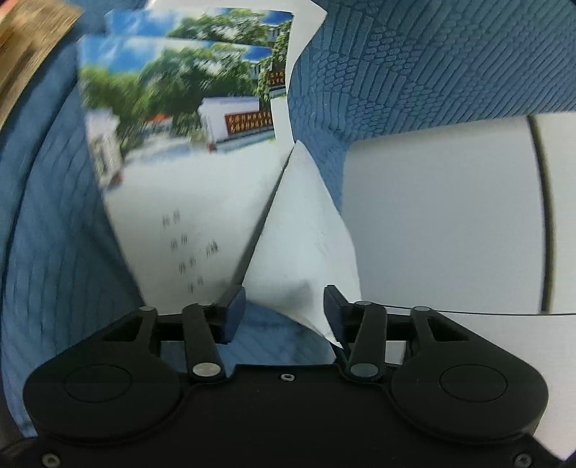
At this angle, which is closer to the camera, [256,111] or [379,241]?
[256,111]

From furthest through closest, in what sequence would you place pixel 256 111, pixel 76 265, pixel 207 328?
pixel 256 111 → pixel 76 265 → pixel 207 328

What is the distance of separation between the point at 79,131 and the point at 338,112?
1.070 feet

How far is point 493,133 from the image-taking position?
356 millimetres

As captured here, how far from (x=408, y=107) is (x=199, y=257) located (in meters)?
0.340

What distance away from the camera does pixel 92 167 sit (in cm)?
11.2

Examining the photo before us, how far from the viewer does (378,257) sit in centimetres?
45.0

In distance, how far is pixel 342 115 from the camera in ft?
1.163

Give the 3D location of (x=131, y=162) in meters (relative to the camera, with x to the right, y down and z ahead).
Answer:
(-0.086, -0.036, 0.130)

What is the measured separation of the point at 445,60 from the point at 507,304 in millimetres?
377

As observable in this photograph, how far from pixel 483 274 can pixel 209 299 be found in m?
0.414

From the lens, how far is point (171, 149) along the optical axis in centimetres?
15.2

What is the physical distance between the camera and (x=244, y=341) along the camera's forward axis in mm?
214

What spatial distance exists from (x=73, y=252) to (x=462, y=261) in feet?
1.585

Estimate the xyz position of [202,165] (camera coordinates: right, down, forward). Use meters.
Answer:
(-0.057, -0.042, 0.173)

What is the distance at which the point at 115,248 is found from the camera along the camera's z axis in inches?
4.95

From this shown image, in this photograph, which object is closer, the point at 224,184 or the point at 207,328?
the point at 207,328

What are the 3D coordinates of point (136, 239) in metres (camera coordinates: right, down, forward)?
(-0.084, 0.006, 0.135)

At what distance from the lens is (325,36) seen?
0.248 metres

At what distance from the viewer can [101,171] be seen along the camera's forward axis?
114 mm

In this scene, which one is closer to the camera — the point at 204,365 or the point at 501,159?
the point at 204,365

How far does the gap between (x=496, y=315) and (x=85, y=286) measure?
0.512 metres

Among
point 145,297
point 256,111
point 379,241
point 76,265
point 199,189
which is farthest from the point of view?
point 379,241
